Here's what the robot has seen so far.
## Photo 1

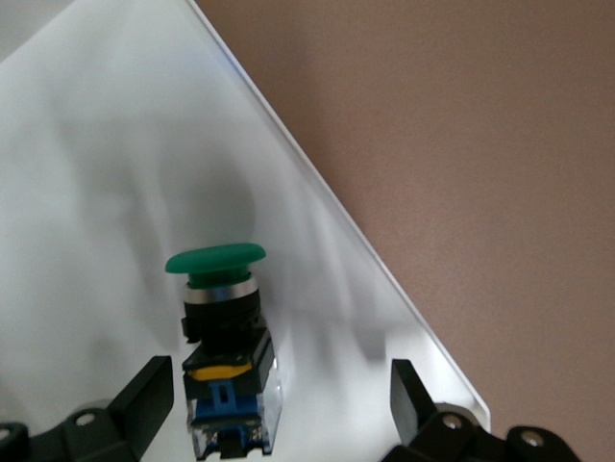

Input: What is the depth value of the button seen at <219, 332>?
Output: 5.4 inches
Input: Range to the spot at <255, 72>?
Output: 9.2 inches
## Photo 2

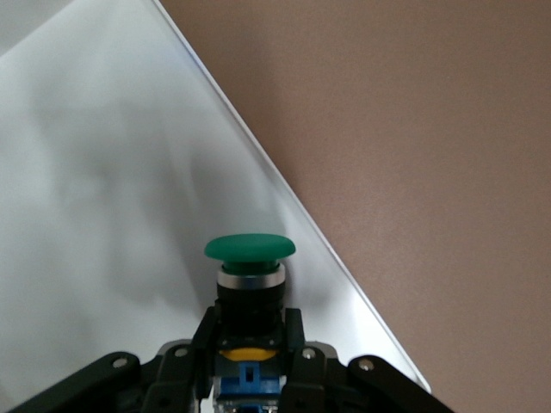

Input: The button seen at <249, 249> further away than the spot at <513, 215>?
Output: no
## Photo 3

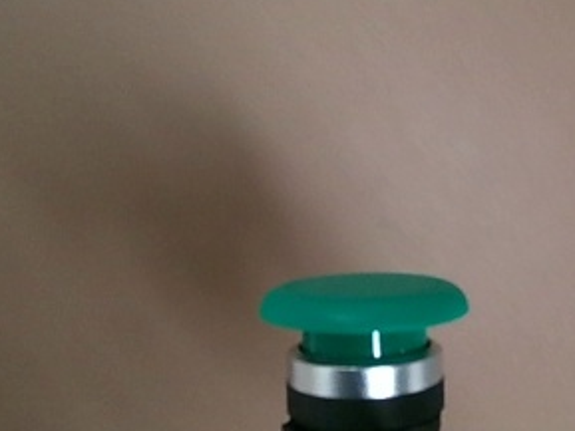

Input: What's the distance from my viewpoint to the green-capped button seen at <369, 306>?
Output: 5.2 inches
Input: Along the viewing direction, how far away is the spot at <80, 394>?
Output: 13.4 inches
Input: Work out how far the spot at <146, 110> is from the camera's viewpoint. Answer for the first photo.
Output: 6.3 inches
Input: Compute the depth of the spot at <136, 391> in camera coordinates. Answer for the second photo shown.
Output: 4.2 inches
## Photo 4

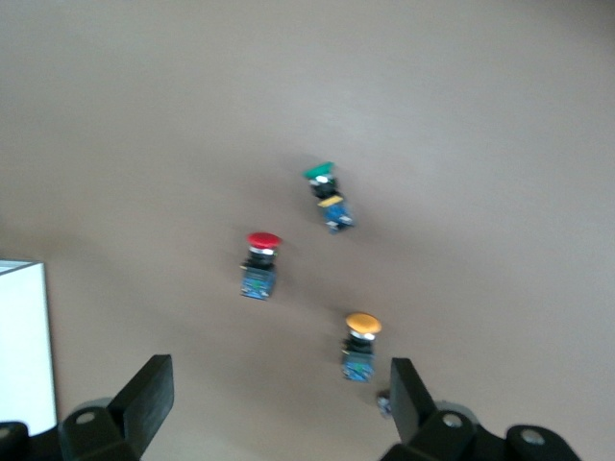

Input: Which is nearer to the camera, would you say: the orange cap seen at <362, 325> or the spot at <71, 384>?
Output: the orange cap seen at <362, 325>
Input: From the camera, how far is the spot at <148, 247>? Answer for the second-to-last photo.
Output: 13.1 inches
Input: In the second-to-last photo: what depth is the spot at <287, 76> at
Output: 12.7 inches
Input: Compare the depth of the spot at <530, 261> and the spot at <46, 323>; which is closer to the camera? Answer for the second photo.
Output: the spot at <46, 323>
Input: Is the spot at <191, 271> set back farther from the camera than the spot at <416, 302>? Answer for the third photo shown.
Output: yes
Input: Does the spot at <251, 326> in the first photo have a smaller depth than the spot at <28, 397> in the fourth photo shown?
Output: yes
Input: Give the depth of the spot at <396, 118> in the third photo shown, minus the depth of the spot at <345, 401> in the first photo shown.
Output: 6.1 inches
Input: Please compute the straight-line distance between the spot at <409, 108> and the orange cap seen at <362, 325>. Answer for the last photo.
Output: 10.3 inches
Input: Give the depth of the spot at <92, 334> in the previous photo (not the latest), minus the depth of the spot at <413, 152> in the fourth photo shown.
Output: -3.7 inches
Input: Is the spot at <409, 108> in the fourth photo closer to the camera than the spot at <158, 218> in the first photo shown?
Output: no
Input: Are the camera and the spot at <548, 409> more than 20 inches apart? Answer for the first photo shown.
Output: no
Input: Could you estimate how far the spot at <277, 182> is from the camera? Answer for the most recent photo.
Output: 18.0 inches
